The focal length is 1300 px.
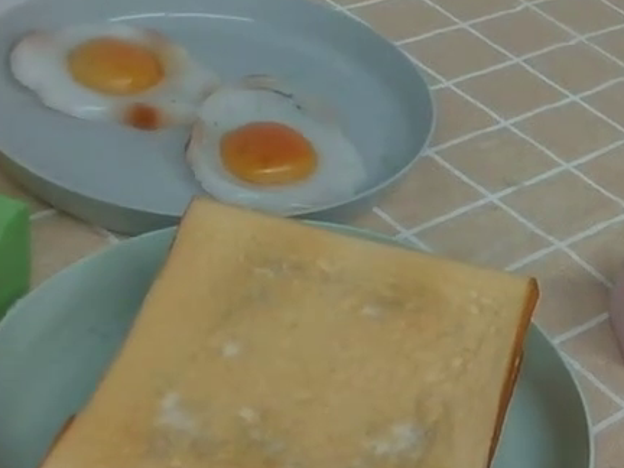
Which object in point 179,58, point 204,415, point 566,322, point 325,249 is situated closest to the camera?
point 204,415

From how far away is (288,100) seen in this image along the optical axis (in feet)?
1.827

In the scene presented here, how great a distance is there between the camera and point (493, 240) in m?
0.517

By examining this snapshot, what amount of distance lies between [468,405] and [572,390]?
0.200 feet

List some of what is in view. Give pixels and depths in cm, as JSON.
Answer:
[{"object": "egg plate", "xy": [371, 88], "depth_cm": 58.7}, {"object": "empty plate", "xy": [42, 379], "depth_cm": 42.2}]

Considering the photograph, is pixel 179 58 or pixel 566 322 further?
pixel 179 58

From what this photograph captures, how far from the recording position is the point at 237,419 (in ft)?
1.206

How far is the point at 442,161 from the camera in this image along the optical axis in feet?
1.834

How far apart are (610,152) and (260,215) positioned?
0.716 feet

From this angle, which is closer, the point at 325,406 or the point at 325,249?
the point at 325,406

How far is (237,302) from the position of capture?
39.8 centimetres

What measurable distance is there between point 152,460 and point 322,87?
0.875 ft

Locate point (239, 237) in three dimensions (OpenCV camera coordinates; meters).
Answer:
(-0.023, 0.001, 0.418)

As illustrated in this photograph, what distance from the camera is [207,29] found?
1.999ft

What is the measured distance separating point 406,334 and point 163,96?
0.207 metres

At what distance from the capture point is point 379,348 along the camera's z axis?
15.26 inches

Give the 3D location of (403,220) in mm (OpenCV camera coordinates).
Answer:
(36, -5, 521)

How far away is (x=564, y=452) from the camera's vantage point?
40.9 centimetres
